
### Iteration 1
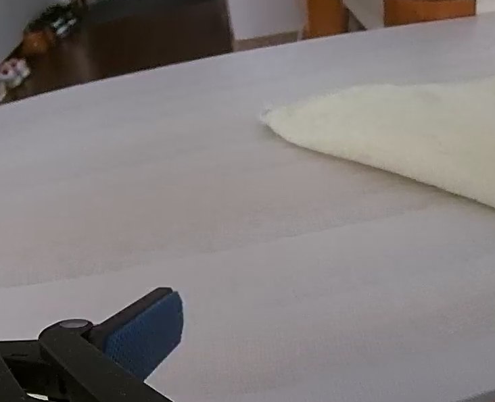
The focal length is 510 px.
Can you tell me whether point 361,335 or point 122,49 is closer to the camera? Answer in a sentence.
When point 361,335 and point 122,49 are compared by distance to the camera, the closer is point 361,335.

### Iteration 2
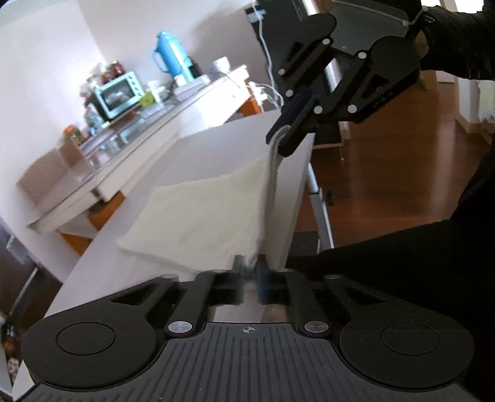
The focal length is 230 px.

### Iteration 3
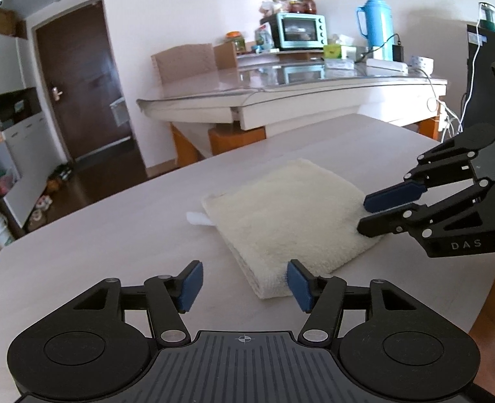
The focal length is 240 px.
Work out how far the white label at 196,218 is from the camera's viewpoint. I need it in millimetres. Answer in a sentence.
Relative to the camera, the white label at 196,218 sits at a depth of 253 mm.
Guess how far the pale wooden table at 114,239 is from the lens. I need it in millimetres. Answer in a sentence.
The estimated depth of the pale wooden table at 114,239 from the camera is 244 mm.
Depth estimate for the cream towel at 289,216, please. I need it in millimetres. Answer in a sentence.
The distance from the camera to the cream towel at 289,216 is 222 mm.

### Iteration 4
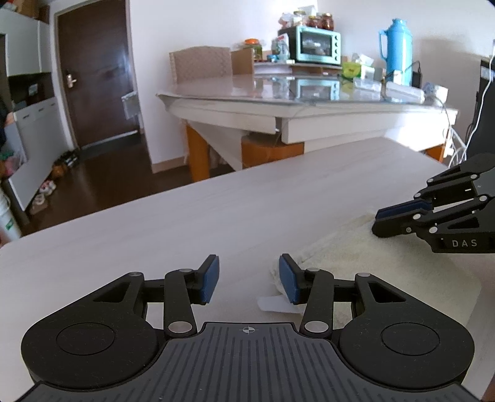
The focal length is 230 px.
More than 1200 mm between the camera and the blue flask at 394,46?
no
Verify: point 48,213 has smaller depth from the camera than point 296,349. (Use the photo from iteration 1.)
no
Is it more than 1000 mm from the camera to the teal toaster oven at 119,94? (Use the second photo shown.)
yes
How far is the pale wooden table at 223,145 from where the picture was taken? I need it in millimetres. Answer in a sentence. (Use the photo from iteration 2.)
The camera sees the pale wooden table at 223,145 at a depth of 450 mm.
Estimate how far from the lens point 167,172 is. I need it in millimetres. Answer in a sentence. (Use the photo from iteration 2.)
From the lens, point 167,172 is about 471 mm away.
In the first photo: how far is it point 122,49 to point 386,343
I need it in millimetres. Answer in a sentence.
A straight line from point 122,49 to point 386,343 would be 2516 mm long.
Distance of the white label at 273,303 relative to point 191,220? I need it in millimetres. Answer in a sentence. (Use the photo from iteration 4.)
Between point 191,220 and the white label at 273,303, the distance is 132 mm.
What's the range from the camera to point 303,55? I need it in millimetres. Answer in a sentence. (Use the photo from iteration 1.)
Relative to the camera, point 303,55 sits at a depth of 456 mm.
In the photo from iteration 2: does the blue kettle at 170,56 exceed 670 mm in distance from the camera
yes
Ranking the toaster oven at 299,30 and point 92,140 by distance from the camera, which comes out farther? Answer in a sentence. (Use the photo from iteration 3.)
Out of the toaster oven at 299,30 and point 92,140, the one further from the camera is point 92,140.
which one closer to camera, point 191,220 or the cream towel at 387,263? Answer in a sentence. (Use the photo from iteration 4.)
Between the cream towel at 387,263 and point 191,220, the nearer to the camera turns out to be the cream towel at 387,263.
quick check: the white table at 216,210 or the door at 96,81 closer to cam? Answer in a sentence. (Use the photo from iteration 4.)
Between the white table at 216,210 and the door at 96,81, the one closer to the camera is the white table.
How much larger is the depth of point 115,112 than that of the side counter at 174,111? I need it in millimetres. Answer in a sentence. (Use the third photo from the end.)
The depth gap between the side counter at 174,111 and the farther point 115,112 is 983 mm.
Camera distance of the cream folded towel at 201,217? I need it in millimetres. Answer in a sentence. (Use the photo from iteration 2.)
The cream folded towel at 201,217 has a depth from the camera of 282 mm.
